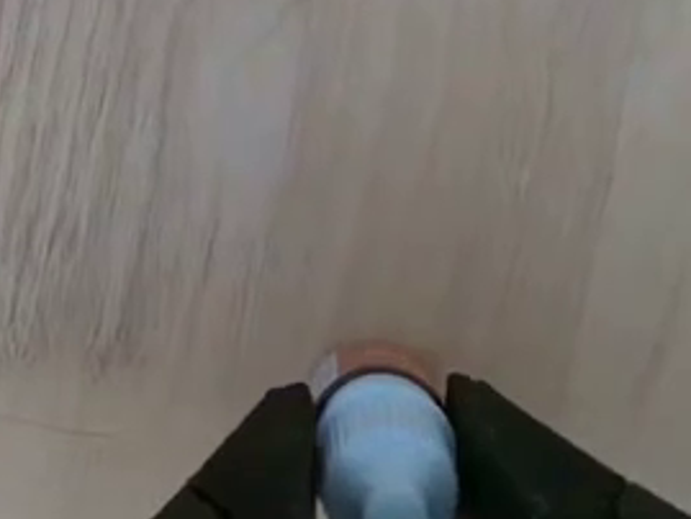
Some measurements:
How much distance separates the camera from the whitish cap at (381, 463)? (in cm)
9.1 cm.
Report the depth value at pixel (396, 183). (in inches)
4.9 in.
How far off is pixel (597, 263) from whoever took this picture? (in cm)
12.5 cm.
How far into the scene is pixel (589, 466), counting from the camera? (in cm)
8.1 cm.
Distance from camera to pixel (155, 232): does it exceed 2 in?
Yes.
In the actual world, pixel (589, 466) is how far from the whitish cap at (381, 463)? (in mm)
22 mm.
